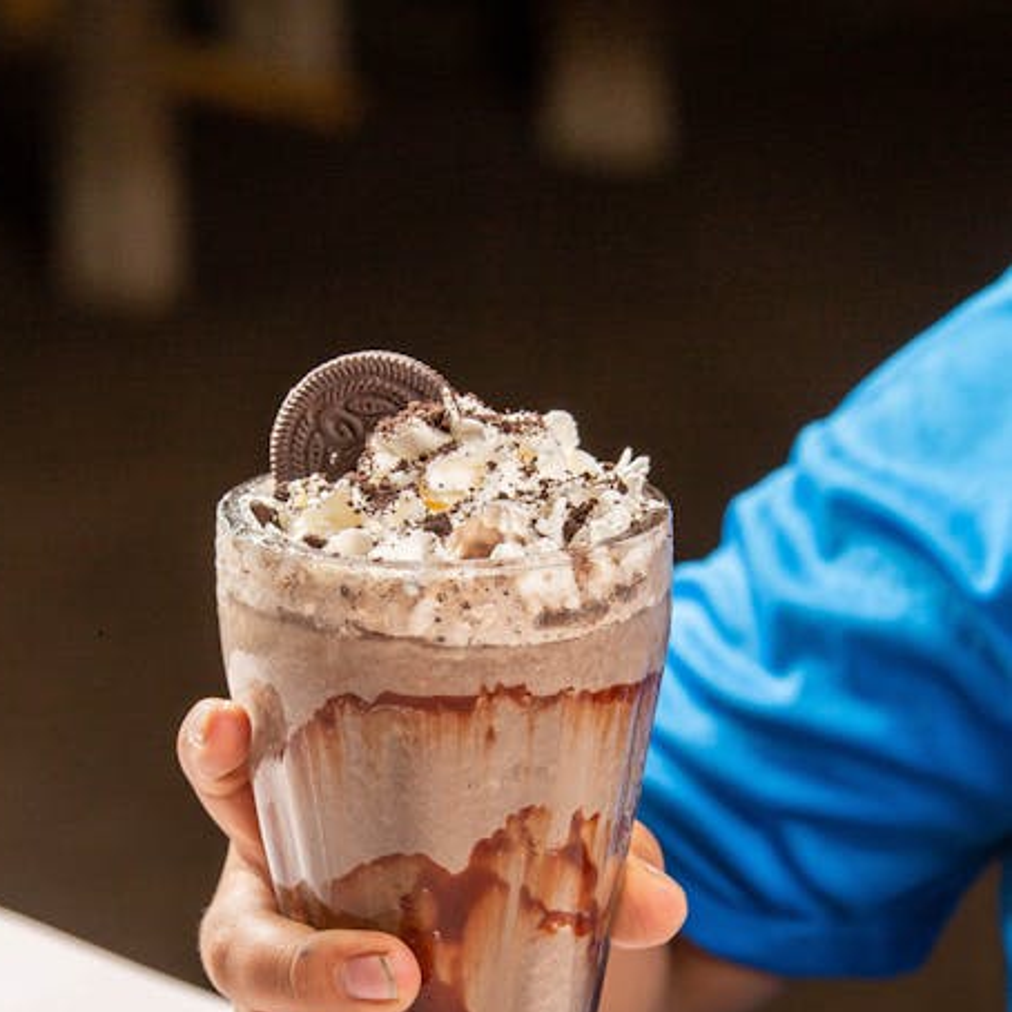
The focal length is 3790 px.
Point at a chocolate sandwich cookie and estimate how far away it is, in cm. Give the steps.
Location: (344, 411)
Edge pixels: (270, 460), (422, 362)
Size in pixels = sqrt((422 - 270)**2 + (460 - 362)**2) = 181 px
Physical size ~ 3.6 cm
Distance = focal length * physical size / size in pixels = 3790 * 3.6 / 181 = 75.4 cm
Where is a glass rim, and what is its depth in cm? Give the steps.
Location: (426, 571)
Edge pixels: (221, 522), (667, 531)
Size in pixels = sqrt((667 - 221)**2 + (531 - 522)**2) = 446 px
Physical size ~ 8.7 cm
Distance = focal length * physical size / size in pixels = 3790 * 8.7 / 446 = 73.9 cm
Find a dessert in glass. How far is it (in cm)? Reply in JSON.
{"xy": [469, 854], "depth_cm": 73.5}
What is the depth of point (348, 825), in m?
0.739
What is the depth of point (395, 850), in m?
0.737
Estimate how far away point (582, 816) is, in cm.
74.5
